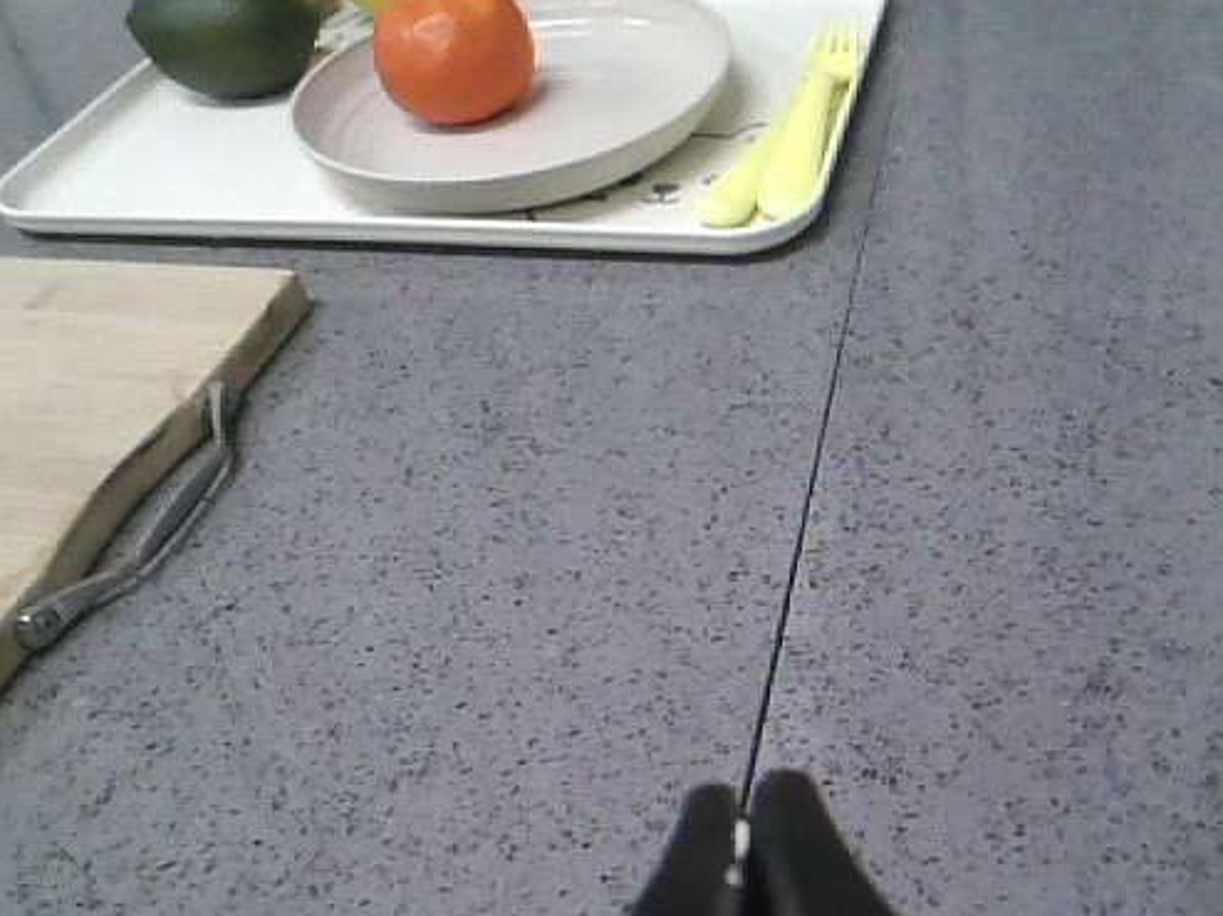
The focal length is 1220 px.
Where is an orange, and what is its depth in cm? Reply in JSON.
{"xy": [456, 48], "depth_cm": 52.8}
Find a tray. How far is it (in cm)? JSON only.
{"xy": [159, 159], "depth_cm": 58.4}
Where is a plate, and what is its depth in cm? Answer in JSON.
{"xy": [632, 58], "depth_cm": 61.3}
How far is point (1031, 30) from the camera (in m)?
0.60
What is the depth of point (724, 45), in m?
0.56
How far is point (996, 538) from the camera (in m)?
0.35
